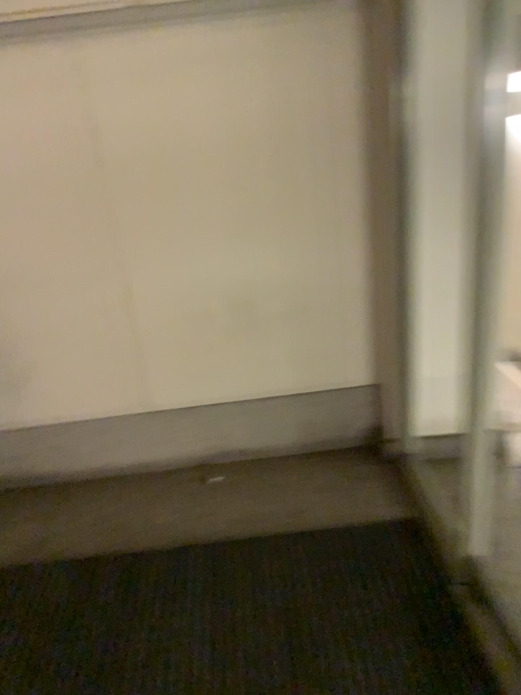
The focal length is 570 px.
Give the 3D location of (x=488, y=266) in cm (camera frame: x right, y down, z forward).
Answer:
(55, -18, 138)

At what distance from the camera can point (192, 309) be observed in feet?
7.31

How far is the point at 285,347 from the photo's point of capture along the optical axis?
90.7 inches

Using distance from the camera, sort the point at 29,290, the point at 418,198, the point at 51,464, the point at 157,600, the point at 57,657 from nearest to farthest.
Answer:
the point at 57,657
the point at 157,600
the point at 418,198
the point at 29,290
the point at 51,464

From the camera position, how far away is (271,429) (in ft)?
7.99

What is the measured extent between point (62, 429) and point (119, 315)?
1.91 feet

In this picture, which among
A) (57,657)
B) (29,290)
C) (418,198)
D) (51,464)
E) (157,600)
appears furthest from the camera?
(51,464)

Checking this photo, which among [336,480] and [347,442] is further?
[347,442]

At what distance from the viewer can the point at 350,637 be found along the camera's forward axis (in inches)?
63.4

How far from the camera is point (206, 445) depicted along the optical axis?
2449 mm

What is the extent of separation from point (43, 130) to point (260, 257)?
87 cm

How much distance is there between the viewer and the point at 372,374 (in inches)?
93.3

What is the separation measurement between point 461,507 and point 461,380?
1.69 feet

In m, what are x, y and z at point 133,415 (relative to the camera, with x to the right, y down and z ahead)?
(-0.53, 0.32, 2.39)

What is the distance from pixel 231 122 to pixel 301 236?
0.47 m

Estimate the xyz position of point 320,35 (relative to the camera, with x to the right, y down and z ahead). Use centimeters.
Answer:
(20, -100, 188)

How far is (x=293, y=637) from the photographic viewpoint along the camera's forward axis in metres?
1.63

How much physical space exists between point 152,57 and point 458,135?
3.48 ft

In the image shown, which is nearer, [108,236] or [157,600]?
[157,600]

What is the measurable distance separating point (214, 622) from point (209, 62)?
177 centimetres

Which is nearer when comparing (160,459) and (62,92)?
(62,92)

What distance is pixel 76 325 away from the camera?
2229mm

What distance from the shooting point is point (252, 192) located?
2.07 meters
